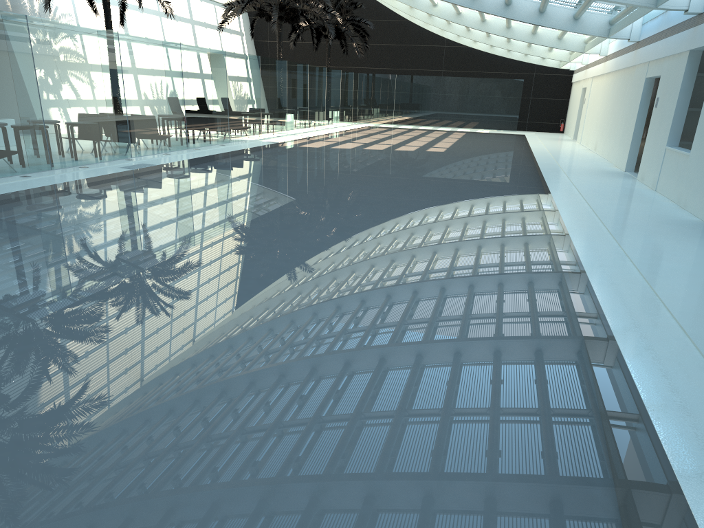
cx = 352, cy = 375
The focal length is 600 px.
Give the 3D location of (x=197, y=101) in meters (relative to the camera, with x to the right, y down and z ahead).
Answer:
(-4.38, -7.78, 17.02)

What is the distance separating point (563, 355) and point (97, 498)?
325 centimetres

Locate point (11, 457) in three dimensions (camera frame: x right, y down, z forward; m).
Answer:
(-1.65, 0.40, 2.91)

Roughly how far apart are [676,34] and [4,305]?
46.5 ft

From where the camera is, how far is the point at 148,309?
16.0 ft

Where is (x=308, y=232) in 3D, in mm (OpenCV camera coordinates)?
(-568, -1857, 7793)

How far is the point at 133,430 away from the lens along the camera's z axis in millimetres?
3186

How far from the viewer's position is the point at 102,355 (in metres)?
4.03

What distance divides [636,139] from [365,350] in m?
14.8

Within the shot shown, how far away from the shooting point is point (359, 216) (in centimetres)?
893

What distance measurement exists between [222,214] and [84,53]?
6636 millimetres

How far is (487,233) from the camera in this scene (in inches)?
323

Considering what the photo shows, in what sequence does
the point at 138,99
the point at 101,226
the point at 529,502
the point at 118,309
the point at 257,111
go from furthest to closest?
1. the point at 257,111
2. the point at 138,99
3. the point at 101,226
4. the point at 118,309
5. the point at 529,502

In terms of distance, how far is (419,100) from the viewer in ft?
112

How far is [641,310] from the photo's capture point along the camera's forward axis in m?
5.34

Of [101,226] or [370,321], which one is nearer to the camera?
[370,321]

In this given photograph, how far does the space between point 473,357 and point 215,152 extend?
14.5 meters

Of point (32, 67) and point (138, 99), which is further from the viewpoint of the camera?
point (138, 99)

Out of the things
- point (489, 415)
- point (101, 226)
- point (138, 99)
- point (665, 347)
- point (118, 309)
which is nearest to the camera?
point (489, 415)

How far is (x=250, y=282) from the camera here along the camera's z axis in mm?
5681

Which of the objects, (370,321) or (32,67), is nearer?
(370,321)

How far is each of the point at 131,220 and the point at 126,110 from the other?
746 centimetres

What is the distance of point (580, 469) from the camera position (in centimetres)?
301
